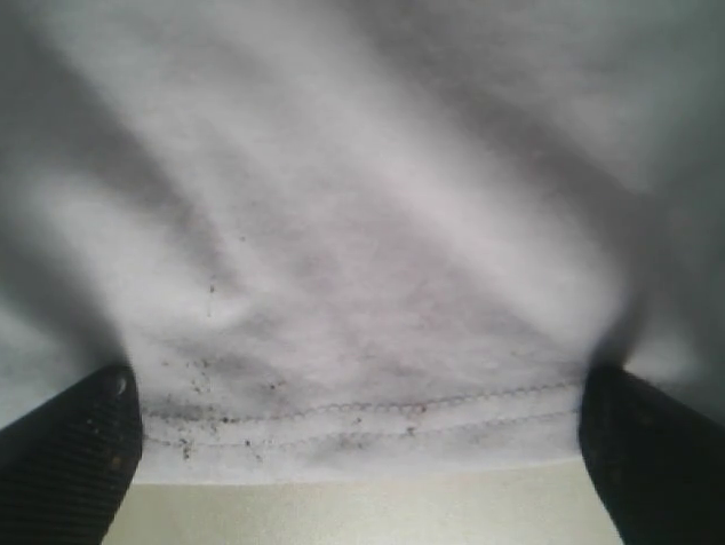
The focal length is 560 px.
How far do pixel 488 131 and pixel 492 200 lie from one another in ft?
0.043

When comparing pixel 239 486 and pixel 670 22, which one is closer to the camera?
pixel 670 22

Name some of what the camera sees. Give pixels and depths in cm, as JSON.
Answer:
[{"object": "hem", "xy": [363, 416], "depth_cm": 12.5}]

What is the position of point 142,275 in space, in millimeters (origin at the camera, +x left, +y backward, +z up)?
(43, -111, -1)

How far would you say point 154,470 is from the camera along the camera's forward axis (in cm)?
12.8

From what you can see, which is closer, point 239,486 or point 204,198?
point 204,198

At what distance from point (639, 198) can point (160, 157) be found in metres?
0.086

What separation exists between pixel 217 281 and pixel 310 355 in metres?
0.025

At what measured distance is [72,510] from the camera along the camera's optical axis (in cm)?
9.6

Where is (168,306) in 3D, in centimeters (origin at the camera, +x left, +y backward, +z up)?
(3.9, -11.4, -0.7)

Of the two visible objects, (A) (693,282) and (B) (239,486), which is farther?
(B) (239,486)

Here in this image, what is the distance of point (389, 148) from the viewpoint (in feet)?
0.328

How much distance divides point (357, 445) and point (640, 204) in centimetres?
7.5

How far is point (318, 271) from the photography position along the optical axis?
112 mm

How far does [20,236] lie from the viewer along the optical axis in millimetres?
105

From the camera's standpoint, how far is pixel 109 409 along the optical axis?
4.17 inches

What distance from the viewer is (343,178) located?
0.104 m

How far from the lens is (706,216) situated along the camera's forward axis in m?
0.102
